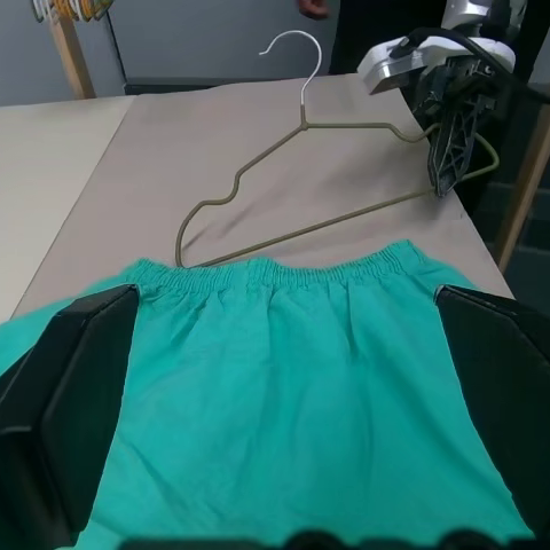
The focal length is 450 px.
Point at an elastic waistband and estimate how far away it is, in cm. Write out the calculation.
Position in the image: (400, 257)
Endpoints: (125, 280), (428, 258)
Size in pixels = sqrt((428 - 125)**2 + (280 - 258)**2) = 304 px
Physical size ~ 22.0 cm
Depth = focal length * physical size / size in pixels = 450 * 22.0 / 304 = 32.6 cm
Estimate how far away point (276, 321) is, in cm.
29.2
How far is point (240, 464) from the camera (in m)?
0.236
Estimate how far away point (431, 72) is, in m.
0.359
